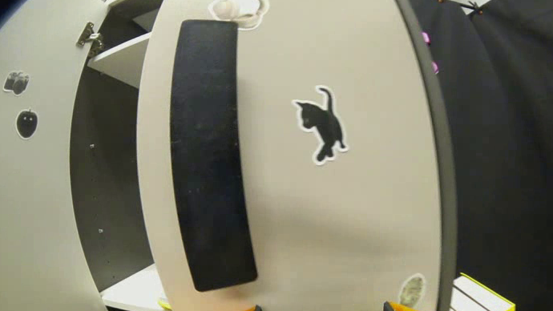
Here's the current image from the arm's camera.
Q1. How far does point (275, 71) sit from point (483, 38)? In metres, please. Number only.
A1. 1.07

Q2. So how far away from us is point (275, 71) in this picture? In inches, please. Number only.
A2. 6

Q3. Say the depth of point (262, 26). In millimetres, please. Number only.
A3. 159

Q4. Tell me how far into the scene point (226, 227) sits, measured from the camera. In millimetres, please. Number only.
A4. 129

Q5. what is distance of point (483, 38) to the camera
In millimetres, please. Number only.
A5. 666

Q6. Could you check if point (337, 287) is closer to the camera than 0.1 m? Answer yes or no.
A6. no

